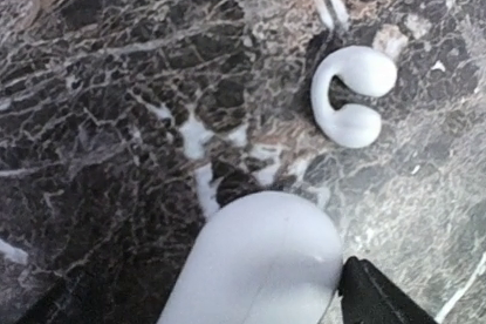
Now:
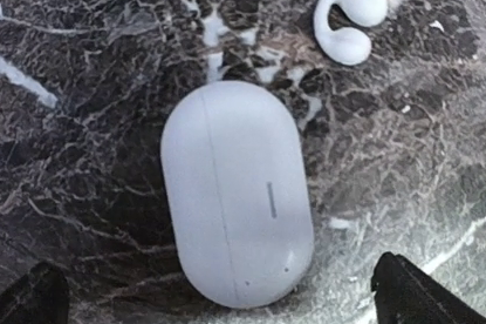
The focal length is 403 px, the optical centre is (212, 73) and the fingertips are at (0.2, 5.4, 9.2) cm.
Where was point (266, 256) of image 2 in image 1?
out of view
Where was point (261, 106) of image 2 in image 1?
[294, 229]
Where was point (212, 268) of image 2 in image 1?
out of view
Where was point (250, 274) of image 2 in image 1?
out of view
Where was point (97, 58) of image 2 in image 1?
[61, 199]
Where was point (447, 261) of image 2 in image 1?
[464, 294]
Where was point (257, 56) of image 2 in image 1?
[251, 159]
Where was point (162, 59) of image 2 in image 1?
[140, 186]
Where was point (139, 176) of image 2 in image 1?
[145, 315]
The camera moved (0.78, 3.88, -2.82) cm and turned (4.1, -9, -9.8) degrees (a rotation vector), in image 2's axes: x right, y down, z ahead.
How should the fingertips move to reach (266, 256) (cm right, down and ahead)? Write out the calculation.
In image 1: out of view, so can't triangulate
Estimated depth ≈ 9.9 cm
Right of the camera ≈ 1.4 cm
Down from the camera ≈ 4.9 cm
Offset = (right, down, depth) - fingertips = (1.4, 4.9, 9.9) - (0.2, 5.4, 9.2) = (1.2, -0.5, 0.7) cm
Is that point where the fingertips would close? maybe
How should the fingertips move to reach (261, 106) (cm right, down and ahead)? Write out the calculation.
In image 1: (294, 229)
Lens distortion: noticeable, but triangulation still works here
Corrected for the turn = (294, 229) rotated by (-4.1, 9, 9.8) degrees = (333, 289)
Shift in y = 289 - 106 = 183 px
Pixels from centre = 289 - 73 = 216 px
Depth = (focal length * move down - pixels from centre * move ahead) / shift = (403 * 3.88 - 216 * (-2.82)) / 183 = (1563.64 - (-609.12)) / 183 = 2172.76 / 183 = 11.9 cm
Right of the camera = (x - centre x) * depth / focal length = (261 - 212) * 11.9 / 403 = 1.4 cm
Down from the camera = (y - centre y) * depth / focal length = (106 - 73) * 11.9 / 403 = 1.0 cm
Offset = (right, down, depth) - fingertips = (1.4, 1.0, 11.9) - (0.2, 5.4, 9.2) = (1.2, -4.4, 2.7) cm
Is that point where the fingertips would close? no
